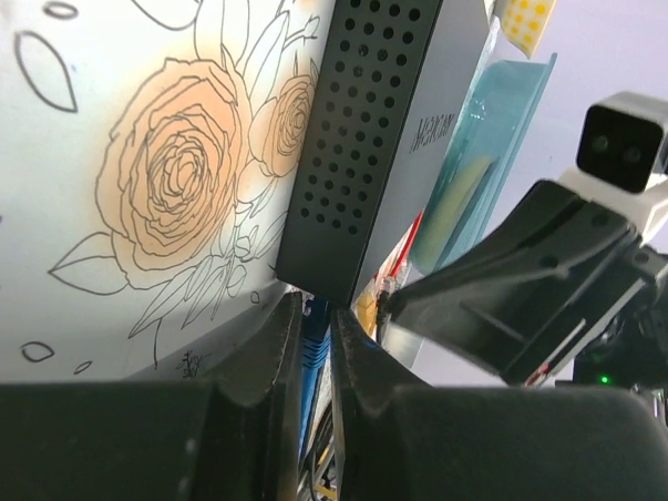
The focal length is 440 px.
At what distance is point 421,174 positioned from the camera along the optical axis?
0.574 ft

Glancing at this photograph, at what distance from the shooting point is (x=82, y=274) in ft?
0.201

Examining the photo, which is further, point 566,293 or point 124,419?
point 566,293

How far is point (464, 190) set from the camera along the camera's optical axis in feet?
1.926

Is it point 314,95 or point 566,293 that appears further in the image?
point 566,293

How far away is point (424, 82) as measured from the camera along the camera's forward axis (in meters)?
0.115

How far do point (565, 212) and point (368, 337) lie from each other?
17.0 cm

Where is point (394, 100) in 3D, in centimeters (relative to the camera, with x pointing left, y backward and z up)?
(-1.5, -10.8, 3.7)

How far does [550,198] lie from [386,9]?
167 mm

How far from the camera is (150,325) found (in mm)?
82

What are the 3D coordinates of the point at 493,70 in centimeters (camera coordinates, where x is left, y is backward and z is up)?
(-21.9, -60.0, 24.7)

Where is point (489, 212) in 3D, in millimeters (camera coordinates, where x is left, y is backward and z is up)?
(-206, -584, 51)

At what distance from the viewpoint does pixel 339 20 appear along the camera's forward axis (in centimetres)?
10.6

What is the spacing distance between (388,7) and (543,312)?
174mm

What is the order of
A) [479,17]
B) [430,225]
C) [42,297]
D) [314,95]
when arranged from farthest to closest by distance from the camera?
[430,225] → [479,17] → [314,95] → [42,297]

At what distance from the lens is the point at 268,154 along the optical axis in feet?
0.336

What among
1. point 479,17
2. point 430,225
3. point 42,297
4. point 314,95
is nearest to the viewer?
point 42,297

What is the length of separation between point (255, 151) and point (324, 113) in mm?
28

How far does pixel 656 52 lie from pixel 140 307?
0.867m

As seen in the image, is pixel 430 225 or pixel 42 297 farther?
pixel 430 225

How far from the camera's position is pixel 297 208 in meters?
0.126

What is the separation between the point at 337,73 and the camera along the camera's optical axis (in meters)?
0.111

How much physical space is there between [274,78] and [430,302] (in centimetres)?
13.1
